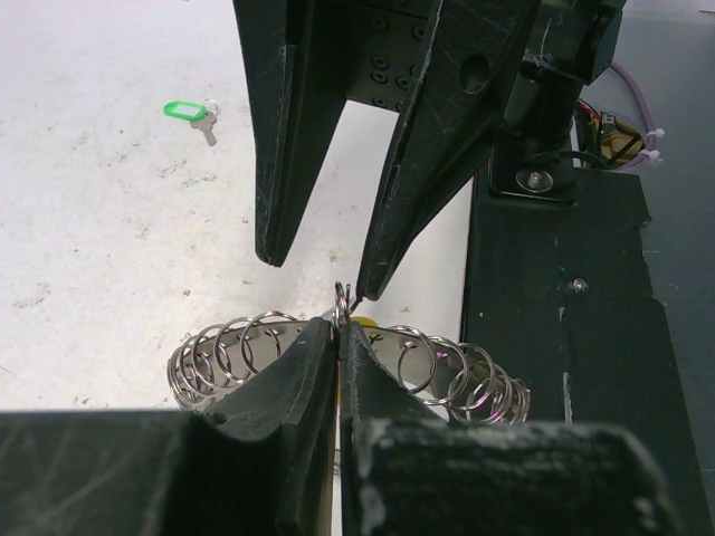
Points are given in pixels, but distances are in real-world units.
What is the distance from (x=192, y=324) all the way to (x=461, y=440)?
0.322 m

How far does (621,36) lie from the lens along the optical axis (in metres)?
0.571

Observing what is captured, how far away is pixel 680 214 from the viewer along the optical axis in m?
0.389

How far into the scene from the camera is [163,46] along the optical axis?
1.867 ft

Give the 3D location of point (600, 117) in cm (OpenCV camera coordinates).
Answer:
(23.8, -14.7, 47.4)

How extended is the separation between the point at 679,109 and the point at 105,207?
1.794 feet

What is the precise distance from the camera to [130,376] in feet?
1.000

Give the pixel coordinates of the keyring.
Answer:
[229,355]

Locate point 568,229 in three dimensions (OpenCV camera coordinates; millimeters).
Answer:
(165, -30, 380)

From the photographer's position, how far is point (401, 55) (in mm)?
166

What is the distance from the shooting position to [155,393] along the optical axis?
0.298 meters

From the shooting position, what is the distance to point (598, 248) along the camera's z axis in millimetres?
367

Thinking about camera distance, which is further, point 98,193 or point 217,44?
point 217,44

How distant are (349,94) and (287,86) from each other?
0.181ft

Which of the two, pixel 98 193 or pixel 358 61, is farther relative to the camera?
pixel 98 193

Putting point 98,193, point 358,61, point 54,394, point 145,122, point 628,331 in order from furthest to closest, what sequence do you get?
point 145,122 > point 98,193 > point 628,331 > point 54,394 > point 358,61

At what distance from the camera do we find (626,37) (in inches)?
22.51

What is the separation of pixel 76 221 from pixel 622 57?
22.96 inches
